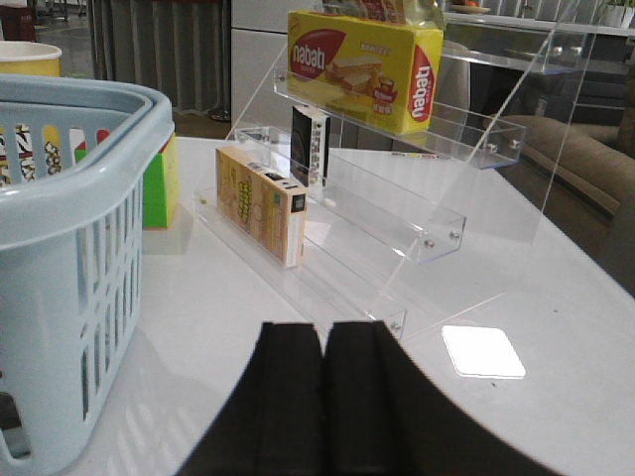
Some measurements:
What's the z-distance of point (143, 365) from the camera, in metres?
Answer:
0.367
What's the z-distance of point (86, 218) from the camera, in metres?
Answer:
0.199
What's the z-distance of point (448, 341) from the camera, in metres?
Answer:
0.421
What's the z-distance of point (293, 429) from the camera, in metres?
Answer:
0.077
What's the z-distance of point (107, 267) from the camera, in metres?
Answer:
0.287
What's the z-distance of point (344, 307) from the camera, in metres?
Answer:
0.454
